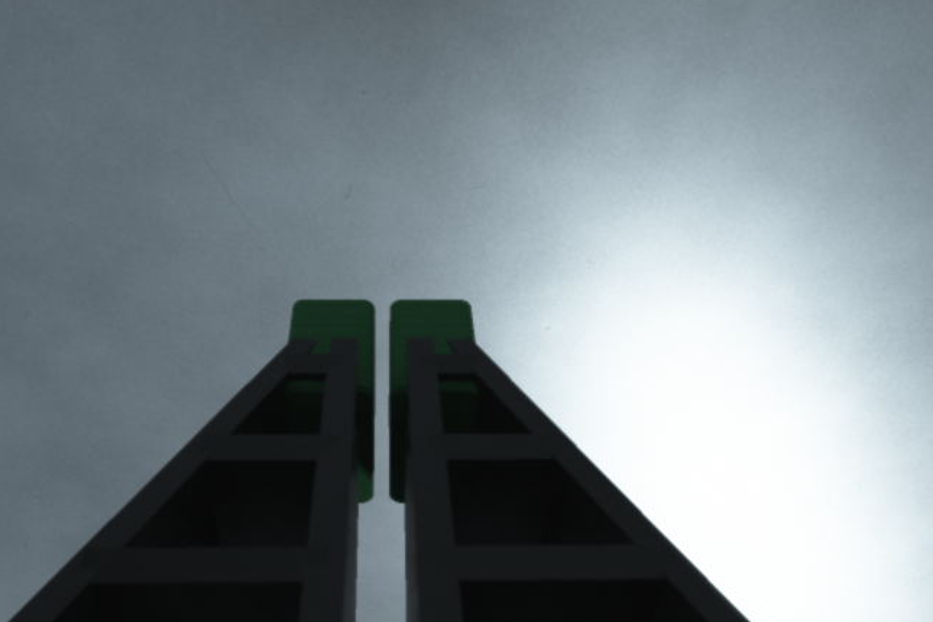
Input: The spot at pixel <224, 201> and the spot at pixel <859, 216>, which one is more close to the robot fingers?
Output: The spot at pixel <224, 201>
